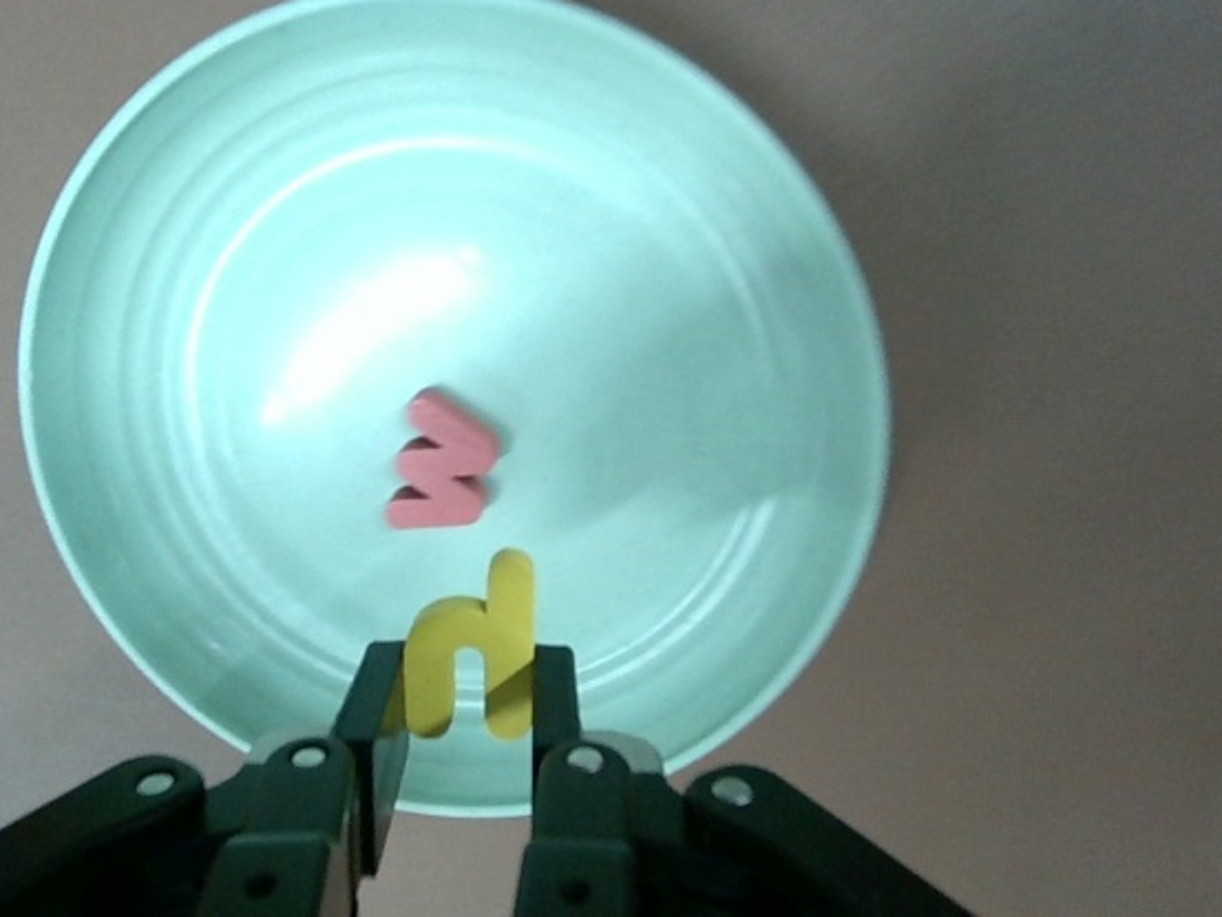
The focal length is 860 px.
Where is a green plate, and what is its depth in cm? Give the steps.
Position in the image: (206, 255)
Endpoints: (22, 349), (887, 393)
Span in pixels = sqrt((887 - 22)**2 + (393 - 349)**2) = 866 px
Physical span ~ 19.3 cm
Distance = focal length * physical span / span in pixels = 860 * 19.3 / 866 = 19.2 cm
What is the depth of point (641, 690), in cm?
22.3
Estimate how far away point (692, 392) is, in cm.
20.4
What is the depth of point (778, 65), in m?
0.188
